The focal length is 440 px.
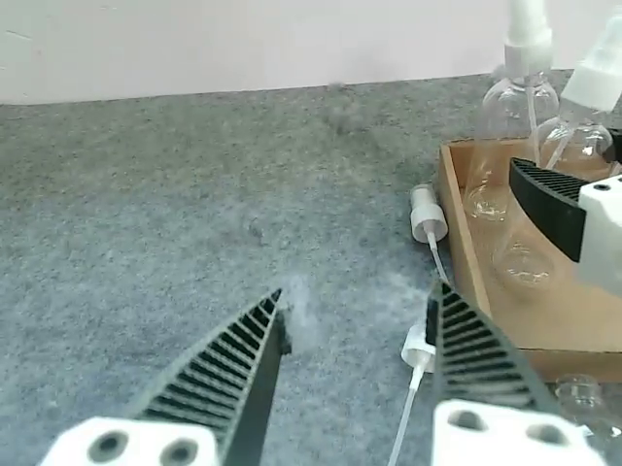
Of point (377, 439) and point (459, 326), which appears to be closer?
point (459, 326)

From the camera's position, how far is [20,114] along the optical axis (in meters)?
0.467

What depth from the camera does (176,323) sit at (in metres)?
0.281

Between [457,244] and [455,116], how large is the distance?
17.0 cm

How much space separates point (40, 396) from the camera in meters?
0.259

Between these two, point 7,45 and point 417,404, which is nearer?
point 417,404

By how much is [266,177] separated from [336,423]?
7.98 inches

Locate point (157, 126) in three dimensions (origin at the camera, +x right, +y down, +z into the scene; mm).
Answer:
(-147, -102, 425)

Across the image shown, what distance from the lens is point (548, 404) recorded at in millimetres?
81

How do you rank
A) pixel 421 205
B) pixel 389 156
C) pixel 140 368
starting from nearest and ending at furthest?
pixel 140 368
pixel 421 205
pixel 389 156

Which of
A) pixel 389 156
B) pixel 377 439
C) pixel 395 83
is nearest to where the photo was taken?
pixel 377 439

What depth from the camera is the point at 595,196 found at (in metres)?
0.160

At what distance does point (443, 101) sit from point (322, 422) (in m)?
0.302

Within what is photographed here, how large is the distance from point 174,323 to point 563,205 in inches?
8.89

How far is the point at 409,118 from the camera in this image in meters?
0.393

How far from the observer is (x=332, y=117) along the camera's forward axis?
40.6 cm

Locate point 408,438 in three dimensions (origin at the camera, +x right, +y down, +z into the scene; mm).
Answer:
(50, 104, 224)

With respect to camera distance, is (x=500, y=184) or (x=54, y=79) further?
(x=54, y=79)

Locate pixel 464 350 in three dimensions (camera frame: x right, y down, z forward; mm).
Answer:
(34, 26, 97)

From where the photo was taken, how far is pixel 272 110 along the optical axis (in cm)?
42.4

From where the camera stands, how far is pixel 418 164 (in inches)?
13.91

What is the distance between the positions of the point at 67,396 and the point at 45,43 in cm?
35.5

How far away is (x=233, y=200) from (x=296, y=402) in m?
0.169
